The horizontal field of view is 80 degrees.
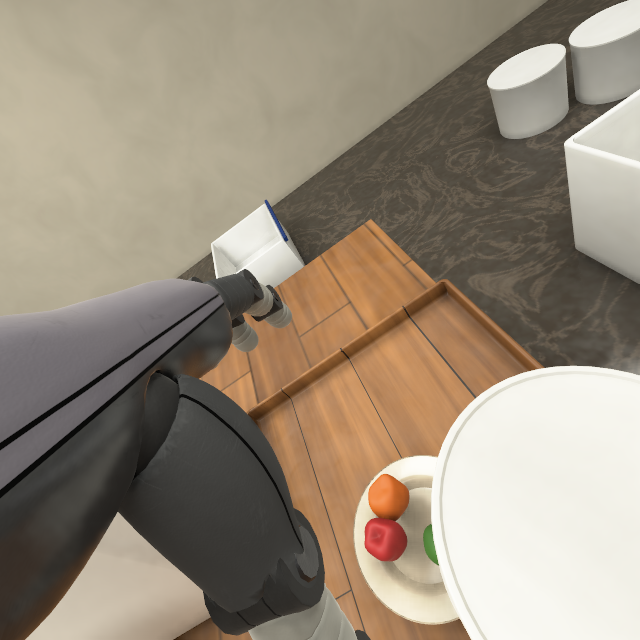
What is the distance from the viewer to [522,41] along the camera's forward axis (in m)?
2.798

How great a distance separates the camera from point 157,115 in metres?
2.691

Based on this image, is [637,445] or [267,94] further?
[267,94]

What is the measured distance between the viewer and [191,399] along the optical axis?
75 millimetres

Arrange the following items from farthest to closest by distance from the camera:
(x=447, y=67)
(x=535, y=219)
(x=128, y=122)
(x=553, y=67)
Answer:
1. (x=447, y=67)
2. (x=128, y=122)
3. (x=553, y=67)
4. (x=535, y=219)

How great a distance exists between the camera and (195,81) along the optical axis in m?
2.639

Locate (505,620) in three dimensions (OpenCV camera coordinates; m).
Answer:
(0.104, 0.169, 0.215)

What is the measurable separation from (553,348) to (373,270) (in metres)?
0.949

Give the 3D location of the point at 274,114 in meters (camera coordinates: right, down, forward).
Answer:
(-0.345, -1.556, 2.899)

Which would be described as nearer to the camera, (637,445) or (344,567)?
(637,445)

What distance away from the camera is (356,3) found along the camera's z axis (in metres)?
2.643

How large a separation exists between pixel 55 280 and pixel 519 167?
3451 mm

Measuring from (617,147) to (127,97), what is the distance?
2.796m

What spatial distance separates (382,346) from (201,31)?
282.5 centimetres

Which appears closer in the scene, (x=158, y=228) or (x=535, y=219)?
(x=535, y=219)

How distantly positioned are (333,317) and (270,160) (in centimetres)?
271.4

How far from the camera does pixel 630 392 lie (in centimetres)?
27.5

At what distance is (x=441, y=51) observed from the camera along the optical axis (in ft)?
9.766

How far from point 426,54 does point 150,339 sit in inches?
143.35

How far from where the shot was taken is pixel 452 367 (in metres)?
0.529

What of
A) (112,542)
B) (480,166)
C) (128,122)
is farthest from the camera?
(128,122)

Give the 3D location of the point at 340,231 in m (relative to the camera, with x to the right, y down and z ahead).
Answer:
(0.135, -0.581, 2.514)

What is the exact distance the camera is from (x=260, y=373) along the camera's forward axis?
741mm
